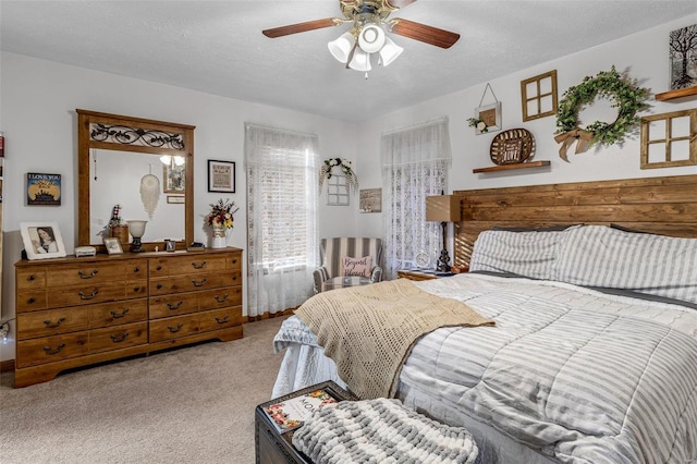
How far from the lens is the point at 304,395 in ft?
4.93

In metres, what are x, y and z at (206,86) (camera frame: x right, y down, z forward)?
(-1.44, -1.47, 3.62)

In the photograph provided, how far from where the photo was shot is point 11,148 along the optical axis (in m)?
2.89

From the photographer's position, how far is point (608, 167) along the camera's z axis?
276cm

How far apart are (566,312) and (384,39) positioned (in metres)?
1.69

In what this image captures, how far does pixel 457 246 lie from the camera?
375 cm

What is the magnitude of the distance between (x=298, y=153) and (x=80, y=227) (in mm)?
2406

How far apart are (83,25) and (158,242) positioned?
6.13 feet

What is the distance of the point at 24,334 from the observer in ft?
8.41

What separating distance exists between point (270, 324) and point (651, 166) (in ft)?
12.3

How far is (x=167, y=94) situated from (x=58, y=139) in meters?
1.04

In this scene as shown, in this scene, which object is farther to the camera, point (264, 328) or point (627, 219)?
point (264, 328)

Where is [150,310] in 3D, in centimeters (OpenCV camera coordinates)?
(-171, 68, 309)

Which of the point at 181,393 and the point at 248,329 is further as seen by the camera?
the point at 248,329

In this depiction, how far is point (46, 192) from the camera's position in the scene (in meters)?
3.01

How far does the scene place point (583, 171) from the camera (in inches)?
114

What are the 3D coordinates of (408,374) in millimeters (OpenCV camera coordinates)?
(246, 578, 1453)

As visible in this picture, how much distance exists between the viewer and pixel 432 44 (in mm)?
2141

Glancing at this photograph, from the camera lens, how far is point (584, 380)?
1.06m

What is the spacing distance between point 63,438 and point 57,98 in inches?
106

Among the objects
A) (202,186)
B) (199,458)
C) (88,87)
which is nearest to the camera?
(199,458)

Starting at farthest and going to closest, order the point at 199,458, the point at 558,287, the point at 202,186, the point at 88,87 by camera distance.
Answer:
the point at 202,186 > the point at 88,87 > the point at 558,287 > the point at 199,458

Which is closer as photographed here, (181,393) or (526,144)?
(181,393)
